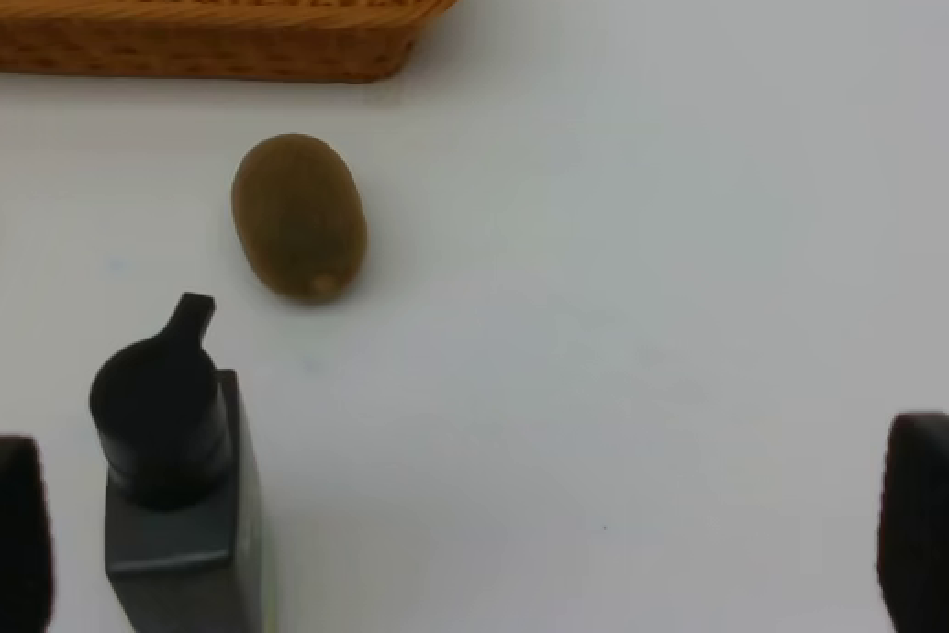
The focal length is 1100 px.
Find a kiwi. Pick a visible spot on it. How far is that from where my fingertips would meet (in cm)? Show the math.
Where the fingertips would meet: at (468, 484), depth ≈ 12.0 cm
Kiwi: at (301, 224), depth ≈ 44.3 cm
Forward = object depth - fingertip depth = 44.3 - 12.0 = 32.3 cm
Right of the fingertips ≈ -5.4 cm
Down from the fingertips ≈ -2.1 cm
Total distance = sqrt(forward^2 + right^2 + down^2) = sqrt(32.3^2 + (-5.4)^2 + (-2.1)^2) = 32.8 cm
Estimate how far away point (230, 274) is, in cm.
47.7
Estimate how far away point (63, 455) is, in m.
0.417
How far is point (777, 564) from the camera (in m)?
0.385
